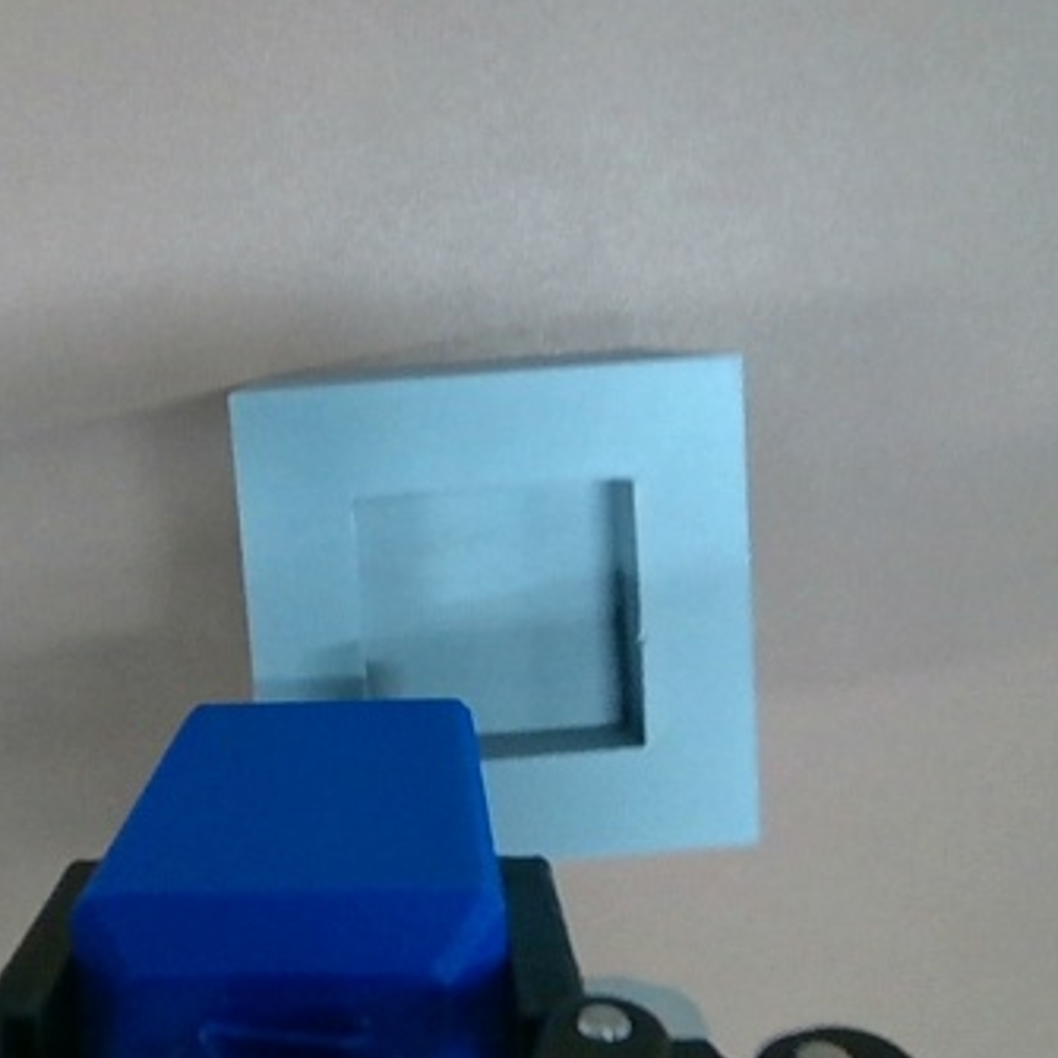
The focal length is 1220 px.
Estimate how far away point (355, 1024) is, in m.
0.13
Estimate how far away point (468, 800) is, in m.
0.16
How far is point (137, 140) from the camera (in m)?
0.28
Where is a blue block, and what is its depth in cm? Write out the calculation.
Pixel: (516, 544)
Endpoints: (251, 630), (749, 596)
Apparent size = √((749 - 251)² + (630 - 596)²) = 499 px
Actual size ≈ 9.1 cm
Distance = focal length × actual size / apparent size = 1220 × 9.1 / 499 = 22.2 cm
